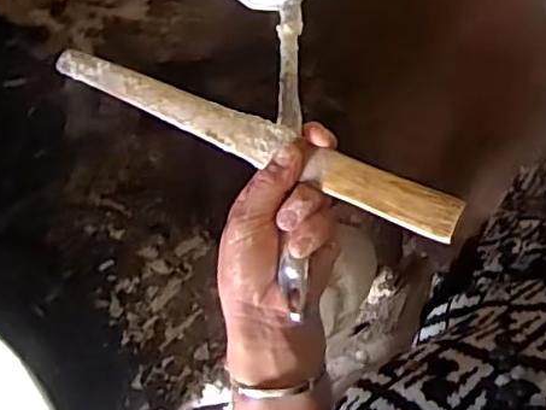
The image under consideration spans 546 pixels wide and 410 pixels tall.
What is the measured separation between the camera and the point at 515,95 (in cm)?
134.2

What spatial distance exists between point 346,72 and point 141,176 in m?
0.551

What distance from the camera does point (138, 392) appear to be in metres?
0.934

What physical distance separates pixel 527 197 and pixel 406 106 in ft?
3.171

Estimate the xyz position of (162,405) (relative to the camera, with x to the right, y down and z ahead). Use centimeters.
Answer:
(-15.7, 28.8, 101.2)

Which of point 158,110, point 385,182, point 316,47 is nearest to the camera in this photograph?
point 385,182

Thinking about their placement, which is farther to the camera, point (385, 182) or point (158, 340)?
point (158, 340)

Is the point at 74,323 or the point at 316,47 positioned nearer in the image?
the point at 74,323

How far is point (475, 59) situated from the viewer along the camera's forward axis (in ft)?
4.501

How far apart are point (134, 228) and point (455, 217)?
0.788 m

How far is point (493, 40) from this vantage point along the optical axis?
1346 mm

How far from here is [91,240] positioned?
3.351ft

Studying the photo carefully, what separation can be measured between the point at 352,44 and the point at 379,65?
0.076 meters

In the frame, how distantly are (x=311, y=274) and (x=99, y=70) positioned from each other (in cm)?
27.0

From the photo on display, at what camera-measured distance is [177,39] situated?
1.187m

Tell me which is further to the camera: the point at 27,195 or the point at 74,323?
the point at 27,195

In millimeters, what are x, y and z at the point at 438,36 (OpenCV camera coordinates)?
(348, -355, 1399)

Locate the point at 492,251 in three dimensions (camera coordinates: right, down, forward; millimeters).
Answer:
(162, 34, 488)

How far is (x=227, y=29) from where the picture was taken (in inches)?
49.21

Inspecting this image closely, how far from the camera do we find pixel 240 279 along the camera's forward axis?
429mm

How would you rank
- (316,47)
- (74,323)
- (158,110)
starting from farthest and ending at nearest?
(316,47)
(74,323)
(158,110)

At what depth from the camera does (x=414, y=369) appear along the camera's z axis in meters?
0.314

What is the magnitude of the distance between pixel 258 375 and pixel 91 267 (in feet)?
1.916
